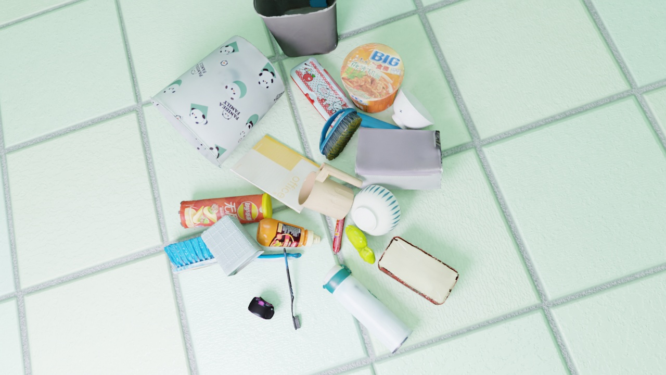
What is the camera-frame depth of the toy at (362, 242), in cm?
109.4
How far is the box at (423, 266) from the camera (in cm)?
106.3
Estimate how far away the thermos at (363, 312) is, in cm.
106.2
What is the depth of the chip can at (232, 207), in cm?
115.4
